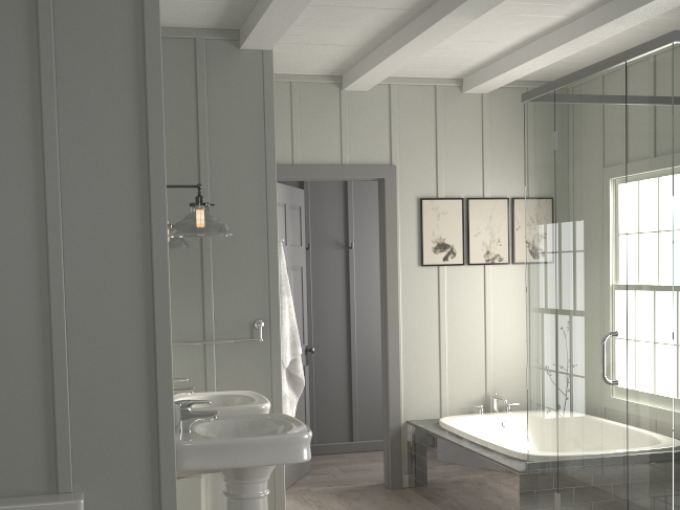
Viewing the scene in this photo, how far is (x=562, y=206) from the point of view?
4352mm

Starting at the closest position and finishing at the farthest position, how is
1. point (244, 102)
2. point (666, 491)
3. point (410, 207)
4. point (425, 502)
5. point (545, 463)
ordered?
1. point (666, 491)
2. point (545, 463)
3. point (244, 102)
4. point (425, 502)
5. point (410, 207)

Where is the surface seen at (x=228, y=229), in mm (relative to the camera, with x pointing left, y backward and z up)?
(388, -3242, 87)

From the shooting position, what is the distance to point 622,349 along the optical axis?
152 inches

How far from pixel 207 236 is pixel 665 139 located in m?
1.77

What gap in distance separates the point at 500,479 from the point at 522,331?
1826 millimetres

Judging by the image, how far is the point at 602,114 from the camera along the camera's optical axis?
4.02 m

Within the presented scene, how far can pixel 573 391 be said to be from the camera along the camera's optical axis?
425 cm

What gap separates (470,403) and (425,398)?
34 cm

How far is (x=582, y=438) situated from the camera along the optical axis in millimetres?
4178

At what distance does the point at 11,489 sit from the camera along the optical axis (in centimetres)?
297

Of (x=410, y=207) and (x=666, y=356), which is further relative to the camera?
(x=410, y=207)

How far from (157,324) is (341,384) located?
4541 mm

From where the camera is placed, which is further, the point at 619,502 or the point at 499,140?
the point at 499,140

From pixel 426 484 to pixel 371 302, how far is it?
2.03 m

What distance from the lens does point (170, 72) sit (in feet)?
16.1

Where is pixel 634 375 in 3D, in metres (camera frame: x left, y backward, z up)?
(-1.20, -3.78, -0.49)

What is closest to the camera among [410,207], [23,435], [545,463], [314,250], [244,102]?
[23,435]

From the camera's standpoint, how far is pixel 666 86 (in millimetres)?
3595

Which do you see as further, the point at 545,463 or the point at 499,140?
the point at 499,140

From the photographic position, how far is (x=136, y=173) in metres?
3.11

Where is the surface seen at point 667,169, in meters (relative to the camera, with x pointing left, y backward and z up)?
(-1.24, -3.58, 0.32)

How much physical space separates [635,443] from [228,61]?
2.81 m
